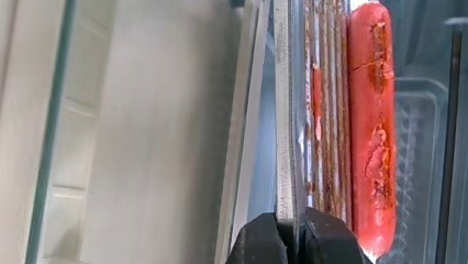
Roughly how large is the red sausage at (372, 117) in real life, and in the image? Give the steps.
True size: about 8.6 cm
Edge pixels: (369, 2), (376, 257)
Size in pixels = sqrt((376 - 369)^2 + (257 - 2)^2) = 255 px
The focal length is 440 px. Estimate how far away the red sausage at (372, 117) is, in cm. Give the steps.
Depth = focal length * true size / size in pixels = 440 * 8.6 / 255 = 14.8 cm
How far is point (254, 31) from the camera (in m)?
0.25
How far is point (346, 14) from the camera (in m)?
0.15
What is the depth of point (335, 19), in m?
0.14
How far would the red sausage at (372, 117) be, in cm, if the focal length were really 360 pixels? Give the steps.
Depth = focal length * true size / size in pixels = 360 * 8.6 / 255 = 12.1 cm
